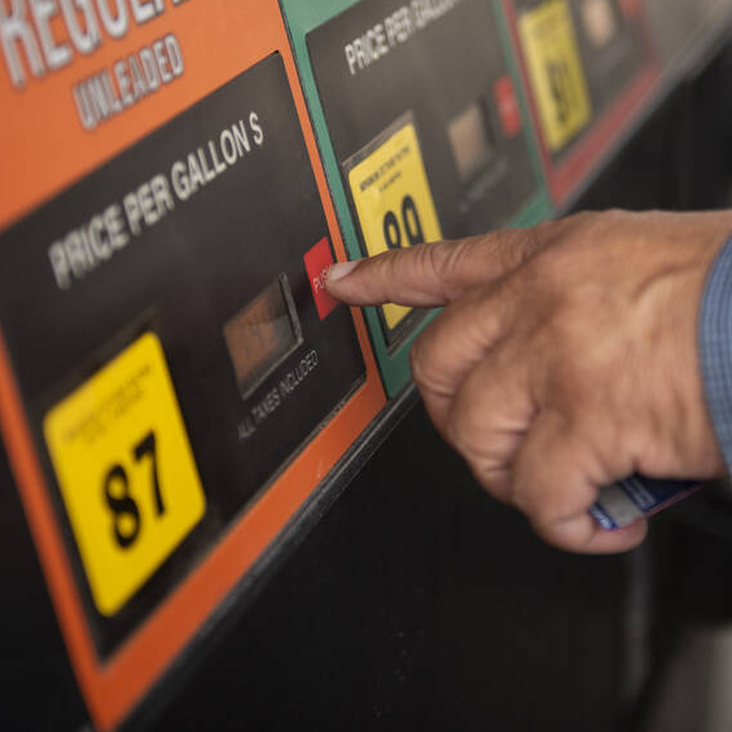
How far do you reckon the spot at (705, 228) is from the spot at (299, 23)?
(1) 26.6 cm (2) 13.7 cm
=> 2
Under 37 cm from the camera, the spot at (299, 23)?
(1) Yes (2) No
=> 2
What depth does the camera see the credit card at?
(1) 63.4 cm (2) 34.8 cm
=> 1
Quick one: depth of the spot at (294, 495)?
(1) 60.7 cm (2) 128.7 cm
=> 1
